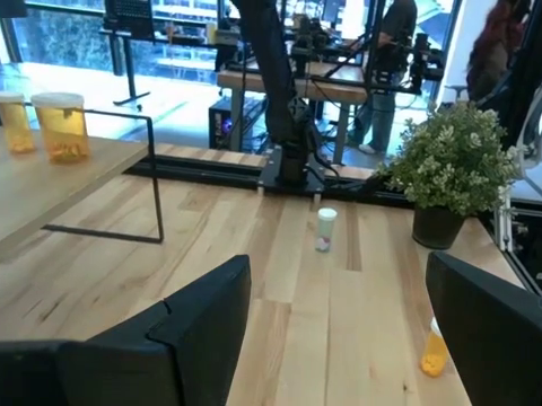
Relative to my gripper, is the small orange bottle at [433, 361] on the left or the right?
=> Right.
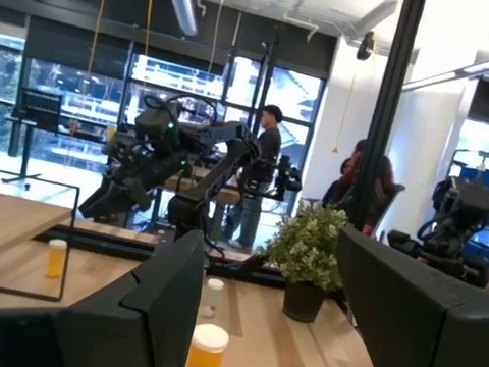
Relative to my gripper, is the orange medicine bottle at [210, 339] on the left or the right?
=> Left.
